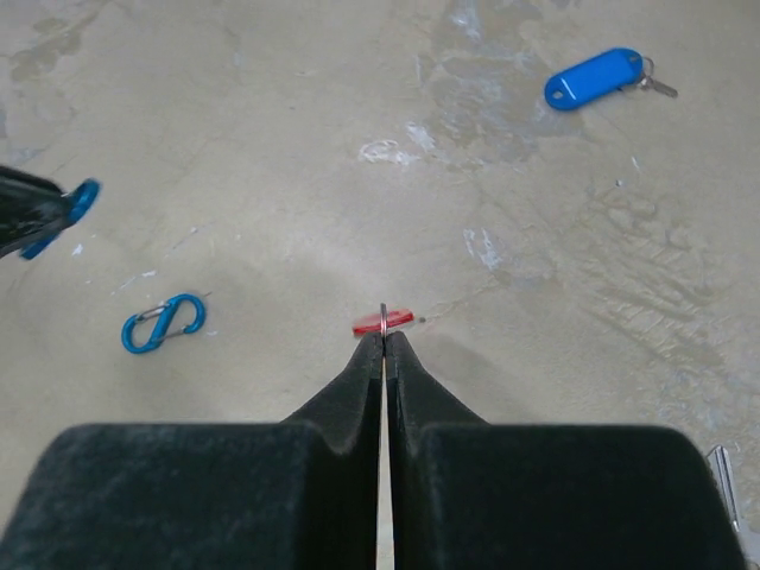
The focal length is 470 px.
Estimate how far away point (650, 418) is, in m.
0.204
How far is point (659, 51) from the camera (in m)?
0.233
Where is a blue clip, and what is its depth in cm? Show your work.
Pixel: (164, 311)
Endpoints: (155, 307), (169, 338)
Span in pixels = √((169 - 155)² + (338 - 307)²) = 34 px
True span ≈ 1.9 cm
Distance = focal length × true span / span in pixels = 470 × 1.9 / 34 = 26.3 cm
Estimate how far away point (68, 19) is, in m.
0.319
